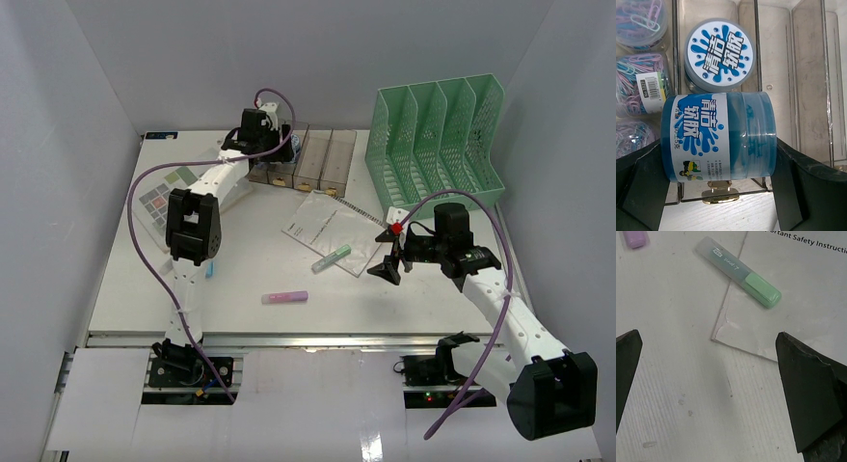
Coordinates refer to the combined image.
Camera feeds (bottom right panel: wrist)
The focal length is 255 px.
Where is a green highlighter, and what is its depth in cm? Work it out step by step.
Position in the image: (738, 272)
Endpoints: (701, 241), (777, 303)
Size in the image = sqrt((777 - 701)^2 + (303 - 241)^2) = 98 px
Actual size: about 11.9 cm
Distance from the camera = focal length * actual size / size in the image = 255 * 11.9 / 98 = 31.0 cm
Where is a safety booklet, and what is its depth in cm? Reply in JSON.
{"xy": [816, 280], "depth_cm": 31.2}
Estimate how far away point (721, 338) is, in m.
0.29
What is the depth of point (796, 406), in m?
0.12
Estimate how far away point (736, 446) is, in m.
0.27
